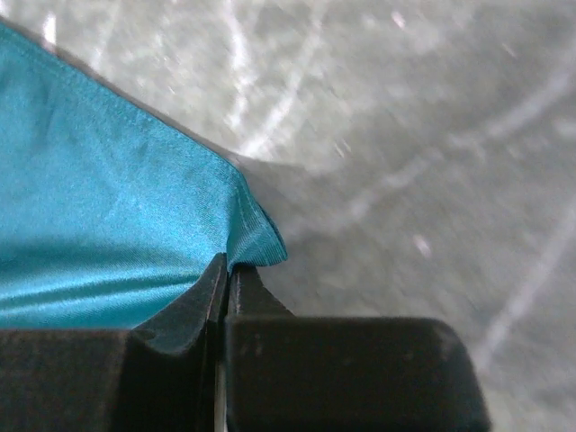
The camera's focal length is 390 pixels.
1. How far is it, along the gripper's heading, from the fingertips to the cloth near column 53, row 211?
0.038 m
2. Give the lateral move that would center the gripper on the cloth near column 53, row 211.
Left by 0.088 m
